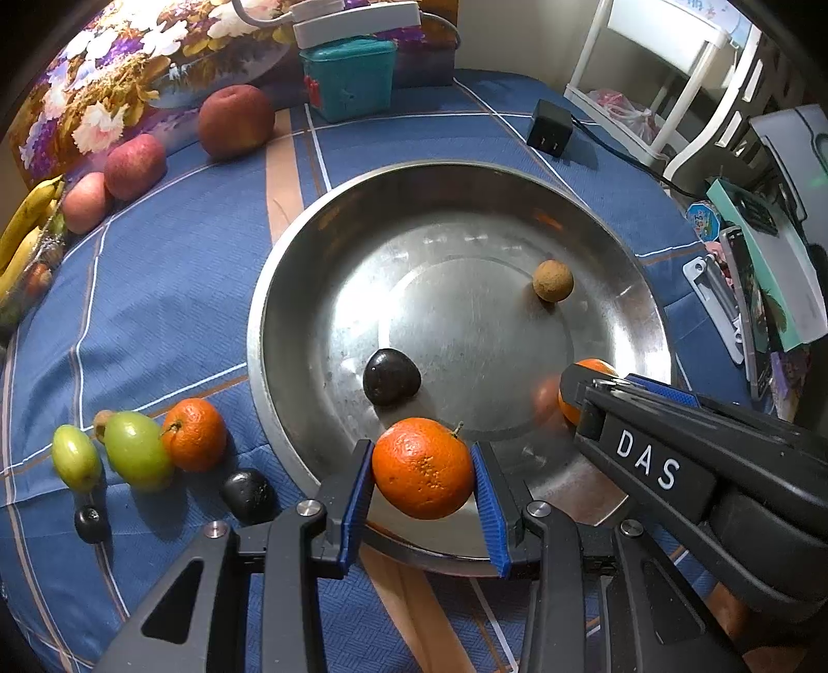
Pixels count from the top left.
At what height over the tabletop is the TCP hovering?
approx. 0.017 m
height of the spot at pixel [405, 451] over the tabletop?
approx. 0.051 m
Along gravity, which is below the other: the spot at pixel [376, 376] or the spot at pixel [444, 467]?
the spot at pixel [376, 376]
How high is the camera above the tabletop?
approx. 0.151 m
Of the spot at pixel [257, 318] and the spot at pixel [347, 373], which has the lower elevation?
the spot at pixel [347, 373]
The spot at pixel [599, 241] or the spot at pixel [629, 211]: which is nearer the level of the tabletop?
the spot at pixel [629, 211]
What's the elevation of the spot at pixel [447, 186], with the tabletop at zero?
approx. 0.018 m
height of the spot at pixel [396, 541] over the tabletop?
approx. 0.031 m
